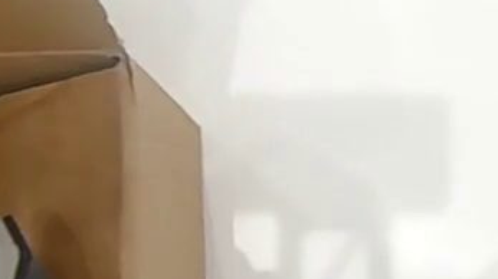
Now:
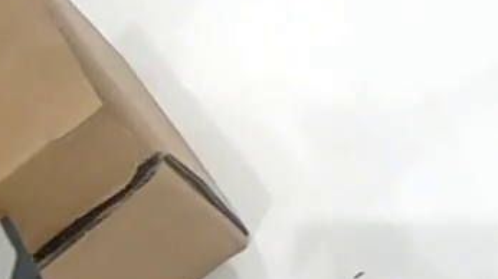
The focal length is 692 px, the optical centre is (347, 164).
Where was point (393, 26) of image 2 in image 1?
[468, 117]
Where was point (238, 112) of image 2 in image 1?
[280, 168]
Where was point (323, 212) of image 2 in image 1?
out of view
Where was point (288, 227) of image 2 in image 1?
out of view
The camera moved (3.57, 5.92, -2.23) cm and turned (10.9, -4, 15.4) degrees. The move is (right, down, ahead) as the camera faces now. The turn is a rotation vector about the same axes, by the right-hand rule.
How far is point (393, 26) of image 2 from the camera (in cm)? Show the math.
Match in image 1: (468, 117)
Lens distortion: small
Without the rotation = (468, 117) rotated by (-10.9, 4, -15.4) degrees = (519, 210)
Shift in y = 210 - 26 = 184 px
Pixels from centre = 210 - 164 = 46 px
Depth = (focal length * move down - pixels from centre * move ahead) / shift = (692 * 5.92 - 46 * (-2.23)) / 184 = (4096.64 - (-102.58)) / 184 = 4199.22 / 184 = 22.8 cm
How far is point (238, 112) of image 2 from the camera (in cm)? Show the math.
Match in image 1: (280, 168)
Lens distortion: small
Without the rotation = (280, 168) rotated by (-10.9, 4, -15.4) degrees = (349, 311)
Shift in y = 311 - 112 = 199 px
Pixels from centre = 311 - 164 = 147 px
Depth = (focal length * move down - pixels from centre * move ahead) / shift = (692 * 5.92 - 147 * (-2.23)) / 199 = (4096.64 - (-327.81)) / 199 = 4424.45 / 199 = 22.2 cm
